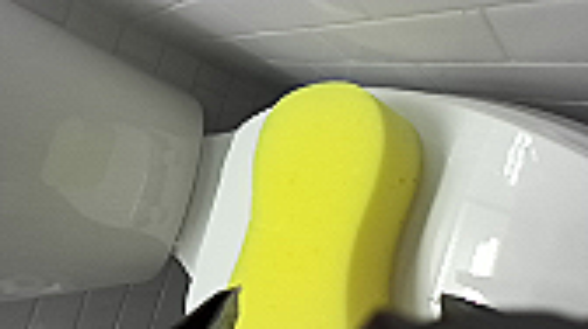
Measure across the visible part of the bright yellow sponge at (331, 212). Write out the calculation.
Physical size ~ 10.7 cm
Endpoints: (255, 198), (399, 226)
Size in pixels = sqrt((399 - 255)**2 + (226 - 198)**2) = 147 px
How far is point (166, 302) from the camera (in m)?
0.735
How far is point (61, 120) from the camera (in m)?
0.366
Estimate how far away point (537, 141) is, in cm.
17.6
